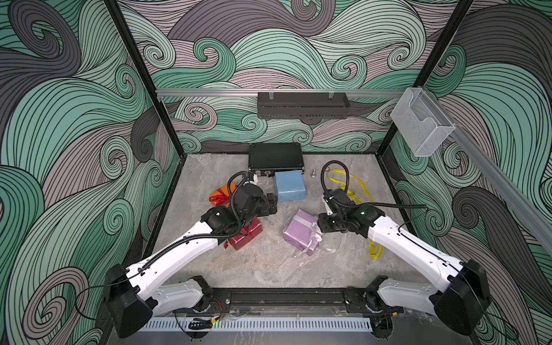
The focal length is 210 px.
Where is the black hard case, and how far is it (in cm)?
(265, 158), 116.2 cm
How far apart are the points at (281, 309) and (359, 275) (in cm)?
32.7
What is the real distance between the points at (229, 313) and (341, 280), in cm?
42.8
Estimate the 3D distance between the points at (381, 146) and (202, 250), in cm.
114.7
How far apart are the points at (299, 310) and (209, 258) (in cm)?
39.7
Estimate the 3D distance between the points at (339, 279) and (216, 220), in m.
0.57
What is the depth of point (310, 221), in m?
0.87
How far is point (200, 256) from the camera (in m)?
0.49
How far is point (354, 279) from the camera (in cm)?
80.4
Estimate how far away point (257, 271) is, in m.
0.82
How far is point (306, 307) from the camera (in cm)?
74.0
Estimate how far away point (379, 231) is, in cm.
51.1
